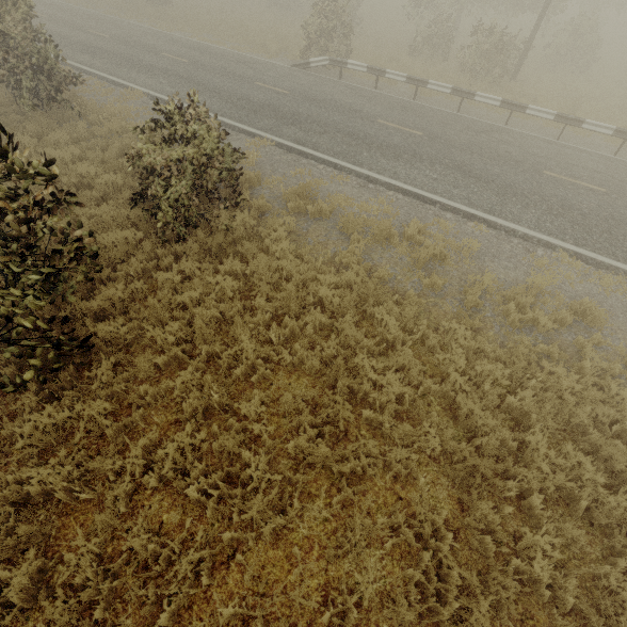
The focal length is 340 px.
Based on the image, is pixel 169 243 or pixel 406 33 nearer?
pixel 169 243

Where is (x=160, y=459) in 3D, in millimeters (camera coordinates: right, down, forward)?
(-1982, 1890, 4395)

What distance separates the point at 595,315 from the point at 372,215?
5.23 metres

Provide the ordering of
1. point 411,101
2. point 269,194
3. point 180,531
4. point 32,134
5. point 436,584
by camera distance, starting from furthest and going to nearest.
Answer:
1. point 411,101
2. point 32,134
3. point 269,194
4. point 180,531
5. point 436,584

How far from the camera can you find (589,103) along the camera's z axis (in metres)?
16.6

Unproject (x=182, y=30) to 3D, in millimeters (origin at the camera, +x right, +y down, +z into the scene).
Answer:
(-7935, -17170, 21293)

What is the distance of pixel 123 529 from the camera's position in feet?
13.5

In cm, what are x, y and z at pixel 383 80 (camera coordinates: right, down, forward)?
(347, -1154, 1720)

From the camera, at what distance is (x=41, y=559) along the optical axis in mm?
3584

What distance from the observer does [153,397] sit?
5151 mm

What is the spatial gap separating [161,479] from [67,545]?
3.76 feet

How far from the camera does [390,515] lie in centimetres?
438

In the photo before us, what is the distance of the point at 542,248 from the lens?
8.30m

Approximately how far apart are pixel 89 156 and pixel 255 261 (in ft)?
22.4

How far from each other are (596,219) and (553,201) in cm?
113

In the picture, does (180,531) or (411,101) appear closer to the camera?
(180,531)

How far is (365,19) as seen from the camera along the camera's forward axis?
93.3 feet

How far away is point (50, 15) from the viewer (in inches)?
808

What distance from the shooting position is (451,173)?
33.7 ft

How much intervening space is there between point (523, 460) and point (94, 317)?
24.0 feet

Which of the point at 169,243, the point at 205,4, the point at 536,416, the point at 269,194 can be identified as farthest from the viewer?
the point at 205,4

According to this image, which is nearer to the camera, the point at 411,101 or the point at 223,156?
the point at 223,156
